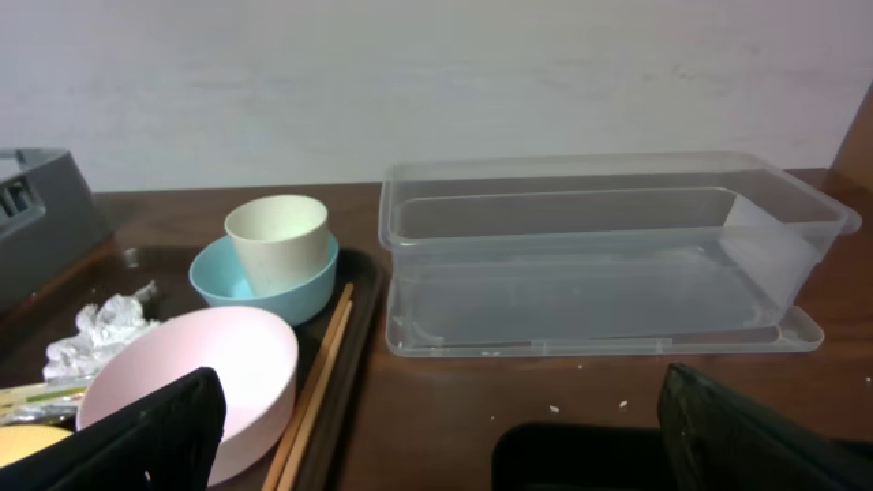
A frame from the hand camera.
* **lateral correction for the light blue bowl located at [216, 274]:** left
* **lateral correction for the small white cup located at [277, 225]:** left
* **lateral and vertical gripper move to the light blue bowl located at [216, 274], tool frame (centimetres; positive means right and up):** (-18.2, -10.5)
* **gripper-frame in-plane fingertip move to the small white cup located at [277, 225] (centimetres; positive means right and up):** (-13.1, -6.9)
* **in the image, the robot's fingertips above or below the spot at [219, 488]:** above
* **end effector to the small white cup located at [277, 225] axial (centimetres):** 27.0
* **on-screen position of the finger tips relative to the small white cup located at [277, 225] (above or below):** below
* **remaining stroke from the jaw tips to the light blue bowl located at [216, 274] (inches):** 9.9
